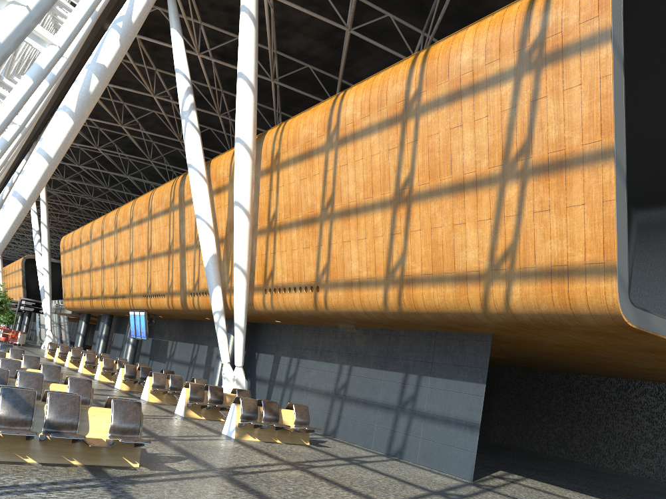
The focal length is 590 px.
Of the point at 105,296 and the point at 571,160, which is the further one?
the point at 105,296

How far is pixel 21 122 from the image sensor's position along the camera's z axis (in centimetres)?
760

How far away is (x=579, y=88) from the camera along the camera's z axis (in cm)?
874

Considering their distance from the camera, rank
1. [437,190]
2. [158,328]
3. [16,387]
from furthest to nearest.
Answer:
[158,328]
[437,190]
[16,387]

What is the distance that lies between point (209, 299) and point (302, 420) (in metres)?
8.02

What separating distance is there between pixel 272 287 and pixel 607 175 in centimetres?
985

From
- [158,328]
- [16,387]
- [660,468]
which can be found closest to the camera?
[16,387]

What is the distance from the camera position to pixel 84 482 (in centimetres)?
651

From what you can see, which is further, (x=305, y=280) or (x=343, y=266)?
(x=305, y=280)

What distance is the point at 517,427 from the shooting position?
75.4 feet

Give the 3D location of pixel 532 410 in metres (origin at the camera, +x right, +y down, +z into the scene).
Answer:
(7.90, 6.37, 22.68)

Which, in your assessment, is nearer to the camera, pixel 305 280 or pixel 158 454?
pixel 158 454

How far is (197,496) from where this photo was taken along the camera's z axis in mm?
6695

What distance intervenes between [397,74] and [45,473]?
372 inches

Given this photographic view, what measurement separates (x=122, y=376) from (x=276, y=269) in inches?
300

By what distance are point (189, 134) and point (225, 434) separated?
10.7 metres

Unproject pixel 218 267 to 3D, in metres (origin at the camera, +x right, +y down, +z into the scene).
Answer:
(-3.63, 0.57, 18.62)

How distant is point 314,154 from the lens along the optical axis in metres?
14.5

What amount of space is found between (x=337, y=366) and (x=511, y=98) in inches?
353

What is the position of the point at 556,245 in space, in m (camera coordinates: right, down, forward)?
(3.39, -0.06, 8.95)

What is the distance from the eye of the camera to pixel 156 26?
1194 inches

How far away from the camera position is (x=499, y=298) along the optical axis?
386 inches

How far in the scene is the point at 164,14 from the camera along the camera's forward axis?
91.6 feet
